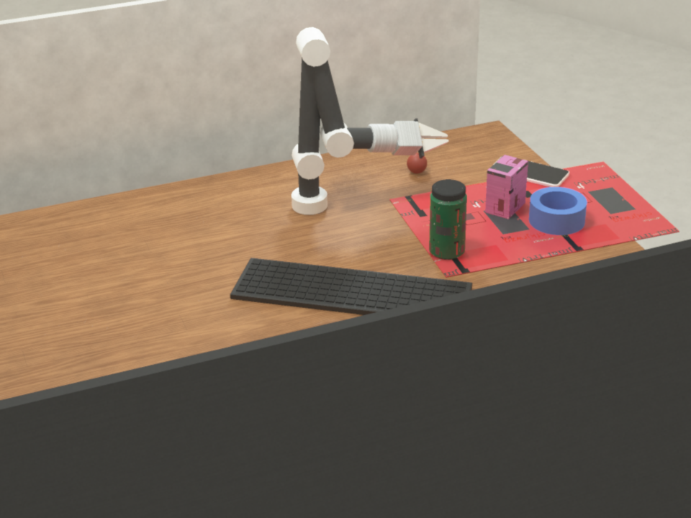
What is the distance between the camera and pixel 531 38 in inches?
217.85

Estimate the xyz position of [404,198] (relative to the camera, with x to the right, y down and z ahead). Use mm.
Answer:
(126, -129, 2583)

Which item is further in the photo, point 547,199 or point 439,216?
point 547,199

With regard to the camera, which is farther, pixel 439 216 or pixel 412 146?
pixel 412 146

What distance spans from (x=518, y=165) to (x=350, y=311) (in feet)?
1.692

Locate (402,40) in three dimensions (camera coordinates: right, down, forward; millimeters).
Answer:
(134, -512, 2867)

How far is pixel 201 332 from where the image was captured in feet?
7.183

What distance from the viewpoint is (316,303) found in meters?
2.235

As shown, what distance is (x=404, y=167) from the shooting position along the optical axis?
2.704m

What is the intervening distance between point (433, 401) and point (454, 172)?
919mm

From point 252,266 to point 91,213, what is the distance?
0.430 m

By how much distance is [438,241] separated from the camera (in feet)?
7.714

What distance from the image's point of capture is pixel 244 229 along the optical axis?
2492 mm

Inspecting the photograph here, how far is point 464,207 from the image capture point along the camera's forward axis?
2.323 metres

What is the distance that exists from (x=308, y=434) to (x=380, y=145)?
2.732 feet

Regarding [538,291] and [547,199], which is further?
[547,199]

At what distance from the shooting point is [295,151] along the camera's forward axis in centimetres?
250.4
